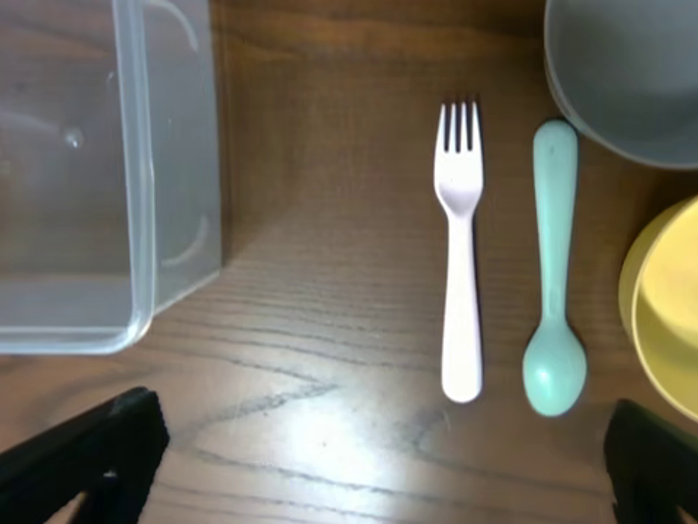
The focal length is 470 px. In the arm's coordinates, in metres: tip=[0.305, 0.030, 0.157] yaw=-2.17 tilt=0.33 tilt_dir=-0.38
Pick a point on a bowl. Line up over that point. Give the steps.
Bowl: pixel (688, 80)
Where the gripper would land: (401, 289)
Offset right in the picture: about 0.142 m
Offset up in the picture: about 0.111 m
Picture right, in the arm's axes = (cos(yaw), sin(yaw)) = (cos(-2.17), sin(-2.17)) = (-0.564, -0.826)
Picture up, in the arm's axes = (-sin(yaw), cos(yaw)) = (0.826, -0.564)
Move = offset right * picture right + offset up * picture up = 0.142 * (-0.564, -0.826) + 0.111 * (0.826, -0.564) = (0.012, -0.180) m
New position = tip + move = (0.305, 0.030) + (0.012, -0.180) = (0.317, -0.150) m
Length of the move = sqrt(0.012^2 + (-0.180)^2) = 0.180 m
Already lined up (within 0.02 m)? 0.180 >= 0.02, so no
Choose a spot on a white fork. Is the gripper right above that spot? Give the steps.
White fork: pixel (458, 155)
Where the gripper would land: (401, 289)
Offset right in the picture: about 0.028 m
Offset up in the picture: about 0.074 m
Picture right, in the arm's axes = (cos(yaw), sin(yaw)) = (cos(-2.17), sin(-2.17)) = (-0.564, -0.826)
Picture up, in the arm's axes = (-sin(yaw), cos(yaw)) = (0.826, -0.564)
Move = offset right * picture right + offset up * picture up = 0.028 * (-0.564, -0.826) + 0.074 * (0.826, -0.564) = (0.045, -0.065) m
New position = tip + move = (0.305, 0.030) + (0.045, -0.065) = (0.350, -0.035) m
Length of the move = sqrt(0.045^2 + (-0.065)^2) = 0.079 m
Lined up (within 0.02 m)? 0.079 >= 0.02, so no
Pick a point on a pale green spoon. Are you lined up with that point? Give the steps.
Pale green spoon: pixel (554, 357)
Where the gripper would land: (401, 289)
Offset right in the picture: about 0.084 m
Offset up in the picture: about -0.035 m
Picture right, in the arm's axes = (cos(yaw), sin(yaw)) = (cos(-2.17), sin(-2.17)) = (-0.564, -0.826)
Picture up, in the arm's axes = (-sin(yaw), cos(yaw)) = (0.826, -0.564)
Move = offset right * picture right + offset up * picture up = 0.084 * (-0.564, -0.826) + (-0.035) * (0.826, -0.564) = (-0.076, -0.050) m
New position = tip + move = (0.305, 0.030) + (-0.076, -0.050) = (0.229, -0.020) m
Length of the move = sqrt((-0.076)^2 + (-0.050)^2) = 0.091 m
Lined up (within 0.02 m)? 0.091 >= 0.02, so no
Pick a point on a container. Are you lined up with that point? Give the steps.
Container: pixel (70, 176)
Where the gripper would land: (401, 289)
Offset right in the picture: about -0.193 m
Offset up in the picture: about 0.062 m
Picture right, in the arm's axes = (cos(yaw), sin(yaw)) = (cos(-2.17), sin(-2.17)) = (-0.564, -0.826)
Picture up, in the arm's axes = (-sin(yaw), cos(yaw)) = (0.826, -0.564)
Move = offset right * picture right + offset up * picture up = -0.193 * (-0.564, -0.826) + 0.062 * (0.826, -0.564) = (0.160, 0.124) m
New position = tip + move = (0.305, 0.030) + (0.160, 0.124) = (0.465, 0.154) m
Length of the move = sqrt(0.160^2 + 0.124^2) = 0.202 m
Lined up (within 0.02 m)? 0.202 >= 0.02, so no
